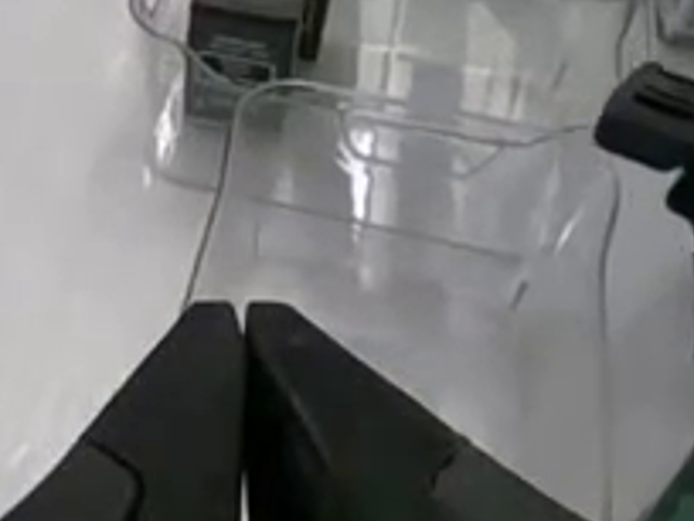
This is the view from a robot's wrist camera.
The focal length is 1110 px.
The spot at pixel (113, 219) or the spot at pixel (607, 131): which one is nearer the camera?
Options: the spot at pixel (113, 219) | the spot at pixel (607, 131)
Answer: the spot at pixel (607, 131)
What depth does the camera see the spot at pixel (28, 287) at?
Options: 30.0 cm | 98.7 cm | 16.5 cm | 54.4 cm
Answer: 54.4 cm
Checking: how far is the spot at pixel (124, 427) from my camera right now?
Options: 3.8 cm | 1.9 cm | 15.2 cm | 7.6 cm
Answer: 7.6 cm
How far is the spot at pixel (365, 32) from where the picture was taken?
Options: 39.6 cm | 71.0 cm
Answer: 71.0 cm
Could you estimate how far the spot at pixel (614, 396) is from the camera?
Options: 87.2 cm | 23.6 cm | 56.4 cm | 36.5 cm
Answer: 56.4 cm
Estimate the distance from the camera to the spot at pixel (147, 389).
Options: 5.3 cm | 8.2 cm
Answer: 8.2 cm
